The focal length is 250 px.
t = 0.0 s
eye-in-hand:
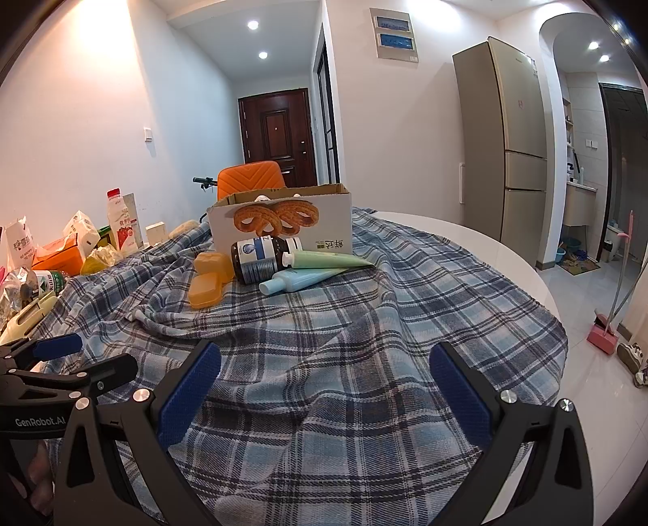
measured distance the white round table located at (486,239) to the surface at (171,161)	1.93 m.
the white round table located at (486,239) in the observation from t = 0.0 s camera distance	0.39 m.
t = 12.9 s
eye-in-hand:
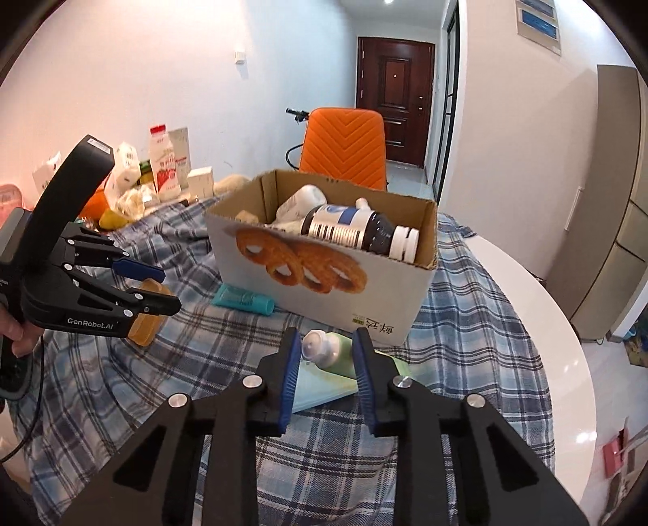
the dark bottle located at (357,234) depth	0.17 m.
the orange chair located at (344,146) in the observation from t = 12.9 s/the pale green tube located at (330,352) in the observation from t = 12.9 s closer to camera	The pale green tube.
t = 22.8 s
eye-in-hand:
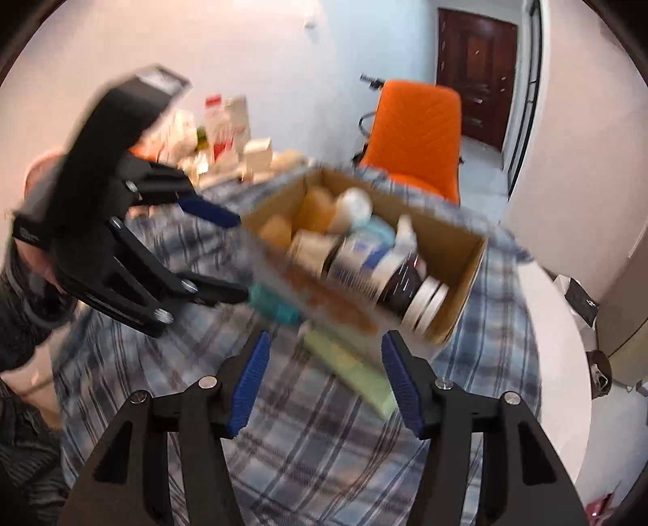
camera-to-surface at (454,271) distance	0.24 m.
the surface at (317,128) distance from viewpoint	1.38 m.
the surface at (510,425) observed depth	0.05 m.
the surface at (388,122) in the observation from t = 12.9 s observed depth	3.40 m.
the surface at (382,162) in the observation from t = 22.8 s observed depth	1.03 m.
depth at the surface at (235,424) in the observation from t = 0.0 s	0.13 m.
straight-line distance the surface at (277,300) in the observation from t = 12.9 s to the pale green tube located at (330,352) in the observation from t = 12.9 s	0.13 m.
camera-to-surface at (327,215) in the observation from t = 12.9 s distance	0.19 m.
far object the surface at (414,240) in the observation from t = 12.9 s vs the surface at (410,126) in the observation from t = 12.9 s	The surface at (410,126) in the observation from t = 12.9 s.
